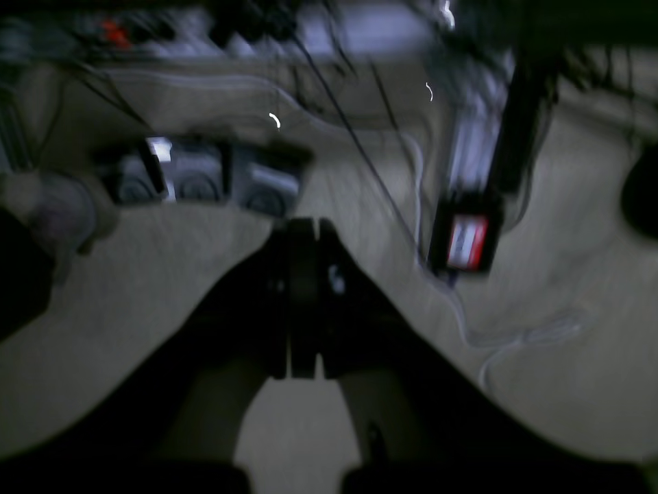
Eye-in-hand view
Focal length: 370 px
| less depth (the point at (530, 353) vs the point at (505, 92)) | the point at (505, 92) |
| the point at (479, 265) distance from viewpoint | 64.3 cm |
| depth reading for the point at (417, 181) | 66.8 cm |
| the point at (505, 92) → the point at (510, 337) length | 50.9 cm |
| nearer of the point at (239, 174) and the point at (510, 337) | the point at (239, 174) |
